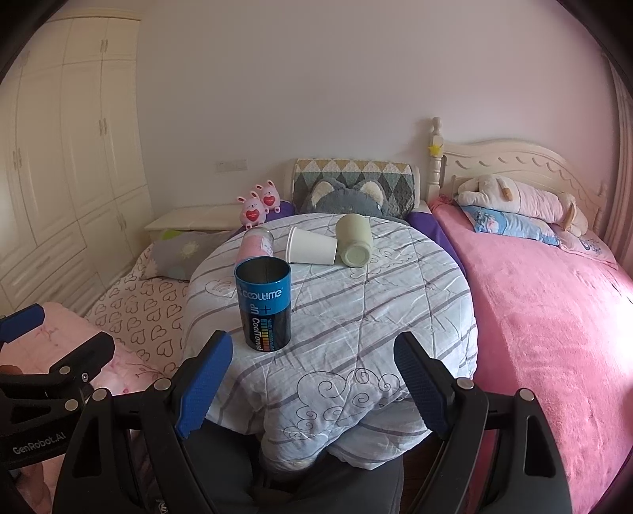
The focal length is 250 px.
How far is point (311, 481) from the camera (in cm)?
30.7
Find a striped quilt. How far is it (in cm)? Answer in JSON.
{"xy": [376, 308], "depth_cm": 36.2}
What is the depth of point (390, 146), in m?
1.229
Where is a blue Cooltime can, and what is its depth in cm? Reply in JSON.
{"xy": [265, 302], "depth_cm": 25.9}
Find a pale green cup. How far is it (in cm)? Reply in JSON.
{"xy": [355, 240], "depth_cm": 44.4}
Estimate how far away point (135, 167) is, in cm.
155.1
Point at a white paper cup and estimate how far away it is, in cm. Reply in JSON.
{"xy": [311, 246], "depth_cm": 45.3}
